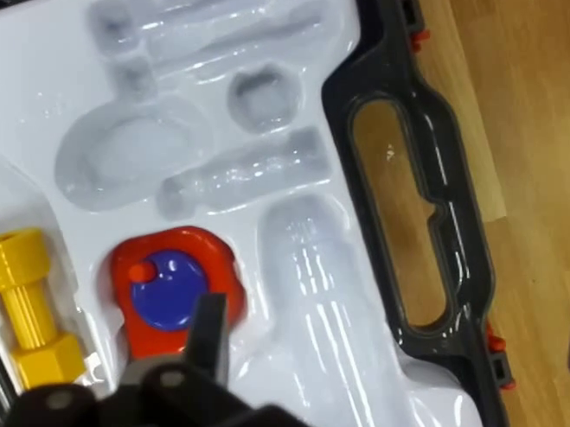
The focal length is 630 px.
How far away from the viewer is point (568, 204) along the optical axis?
43.7cm

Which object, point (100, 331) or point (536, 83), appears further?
point (536, 83)

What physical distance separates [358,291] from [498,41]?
225mm

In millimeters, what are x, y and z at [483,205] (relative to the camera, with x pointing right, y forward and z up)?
(135, 435, 5)

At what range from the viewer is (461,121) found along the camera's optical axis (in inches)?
16.65

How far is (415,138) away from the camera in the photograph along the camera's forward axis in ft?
0.886

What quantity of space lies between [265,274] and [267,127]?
6.1 cm

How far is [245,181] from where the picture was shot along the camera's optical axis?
0.867 ft

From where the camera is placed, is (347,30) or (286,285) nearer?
(347,30)

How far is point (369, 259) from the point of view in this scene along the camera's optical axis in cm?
27.1

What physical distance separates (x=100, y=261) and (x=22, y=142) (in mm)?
56

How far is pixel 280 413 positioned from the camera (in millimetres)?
97

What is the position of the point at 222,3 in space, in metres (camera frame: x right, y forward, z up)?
(-0.025, 0.255, 0.083)

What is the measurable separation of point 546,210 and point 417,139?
0.691 feet

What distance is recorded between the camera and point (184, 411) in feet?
0.344

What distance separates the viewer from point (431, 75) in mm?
416

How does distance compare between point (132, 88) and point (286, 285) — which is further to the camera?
point (286, 285)

